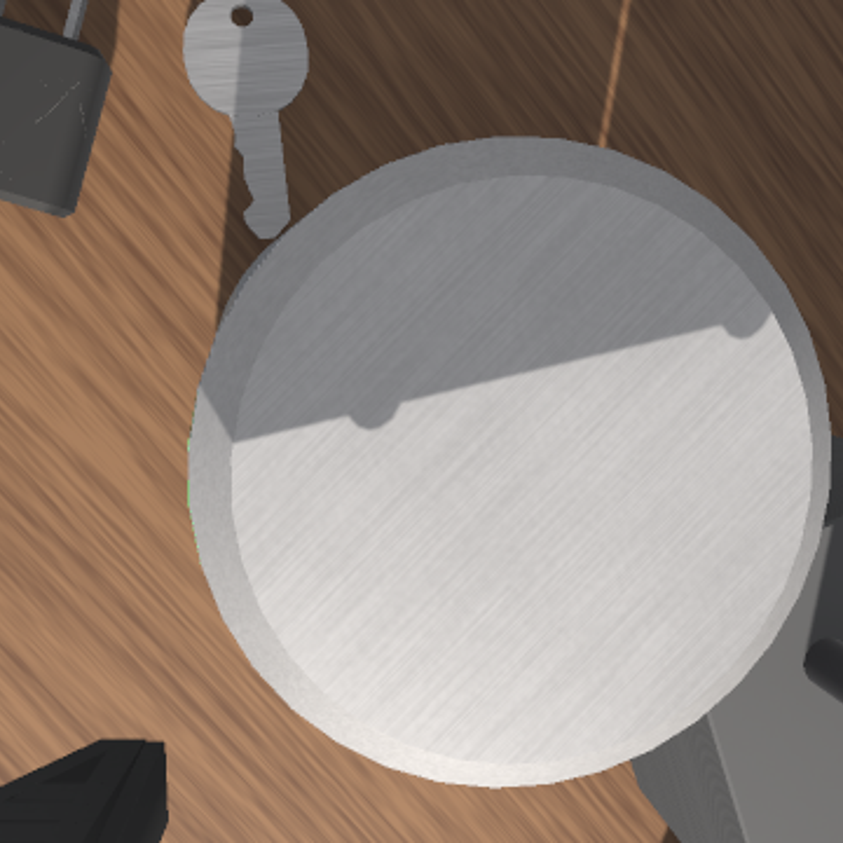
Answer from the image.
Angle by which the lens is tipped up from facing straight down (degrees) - 10 degrees
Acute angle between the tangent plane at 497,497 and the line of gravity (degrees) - 90 degrees
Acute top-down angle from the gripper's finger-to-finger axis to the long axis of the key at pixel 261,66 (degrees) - 75 degrees
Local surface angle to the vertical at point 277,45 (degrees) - 90 degrees
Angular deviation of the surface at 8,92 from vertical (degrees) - 90 degrees
